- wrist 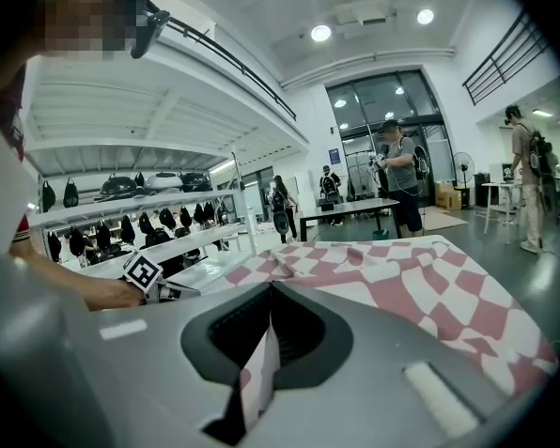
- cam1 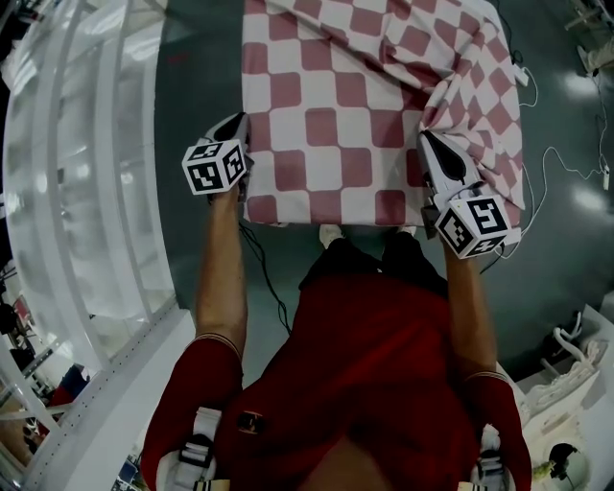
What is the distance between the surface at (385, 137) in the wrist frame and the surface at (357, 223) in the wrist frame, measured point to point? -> roughly 2.55 m
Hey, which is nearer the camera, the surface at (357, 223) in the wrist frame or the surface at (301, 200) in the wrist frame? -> the surface at (357, 223) in the wrist frame
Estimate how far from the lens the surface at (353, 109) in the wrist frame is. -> roughly 3.50 m
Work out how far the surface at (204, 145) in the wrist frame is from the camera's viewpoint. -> roughly 2.88 m
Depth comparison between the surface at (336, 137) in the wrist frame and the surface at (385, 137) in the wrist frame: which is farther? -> the surface at (336, 137) in the wrist frame
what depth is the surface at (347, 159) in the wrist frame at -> roughly 3.81 m
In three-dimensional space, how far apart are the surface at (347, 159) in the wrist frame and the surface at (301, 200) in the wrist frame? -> roughly 1.90 m
